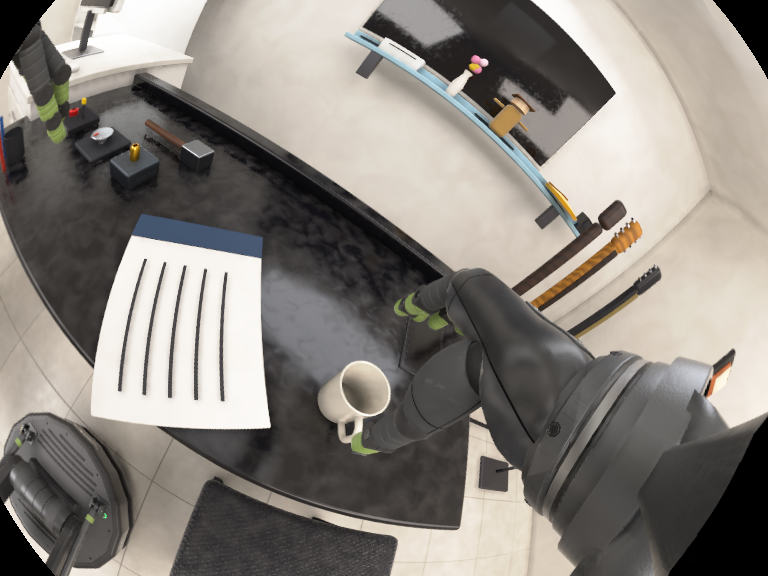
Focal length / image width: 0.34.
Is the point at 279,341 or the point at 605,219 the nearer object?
the point at 279,341

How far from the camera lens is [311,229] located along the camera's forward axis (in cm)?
63.9

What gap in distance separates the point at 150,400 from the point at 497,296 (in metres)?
0.413

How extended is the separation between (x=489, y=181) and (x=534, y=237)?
66.0cm

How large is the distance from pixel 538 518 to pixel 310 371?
2.411 metres

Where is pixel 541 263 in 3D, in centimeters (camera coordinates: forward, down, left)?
(216.5, -23.0, -147.9)

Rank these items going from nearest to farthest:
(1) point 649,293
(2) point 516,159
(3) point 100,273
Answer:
1. (3) point 100,273
2. (2) point 516,159
3. (1) point 649,293

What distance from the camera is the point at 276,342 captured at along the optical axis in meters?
0.420

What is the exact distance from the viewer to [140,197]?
368 millimetres

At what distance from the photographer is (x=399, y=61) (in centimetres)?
112.9

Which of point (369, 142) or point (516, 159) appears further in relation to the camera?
point (369, 142)

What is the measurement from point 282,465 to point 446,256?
2.245 metres

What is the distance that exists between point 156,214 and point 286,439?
0.496m

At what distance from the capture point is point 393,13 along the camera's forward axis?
1061 mm

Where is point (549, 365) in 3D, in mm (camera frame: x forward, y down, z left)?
(64, 23, -48)

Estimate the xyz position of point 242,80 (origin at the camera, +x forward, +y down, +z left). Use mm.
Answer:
(1566, -1821, 1242)

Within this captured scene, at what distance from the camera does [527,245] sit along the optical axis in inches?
82.41

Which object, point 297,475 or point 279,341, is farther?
point 279,341

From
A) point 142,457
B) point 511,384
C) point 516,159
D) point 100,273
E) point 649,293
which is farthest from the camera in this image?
point 649,293

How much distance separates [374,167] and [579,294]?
240.0cm

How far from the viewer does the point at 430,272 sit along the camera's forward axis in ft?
2.664

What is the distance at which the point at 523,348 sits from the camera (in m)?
0.073

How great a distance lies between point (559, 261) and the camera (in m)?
0.900
